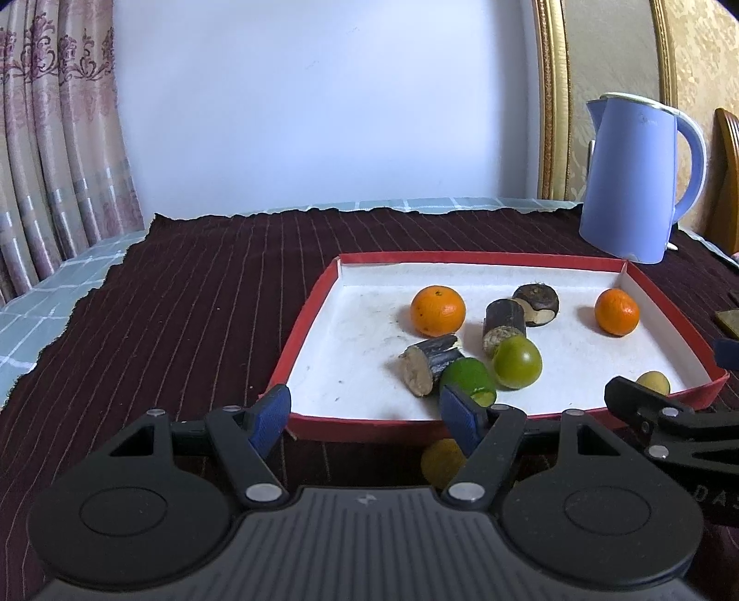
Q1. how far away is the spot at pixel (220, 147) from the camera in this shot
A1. 85 cm

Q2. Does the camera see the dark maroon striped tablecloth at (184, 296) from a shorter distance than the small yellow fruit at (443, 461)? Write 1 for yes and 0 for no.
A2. 0

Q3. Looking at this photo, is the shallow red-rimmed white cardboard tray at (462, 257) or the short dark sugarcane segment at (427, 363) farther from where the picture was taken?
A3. the shallow red-rimmed white cardboard tray

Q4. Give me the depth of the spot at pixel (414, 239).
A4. 45 cm

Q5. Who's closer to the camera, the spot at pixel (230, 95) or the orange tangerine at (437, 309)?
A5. the orange tangerine at (437, 309)

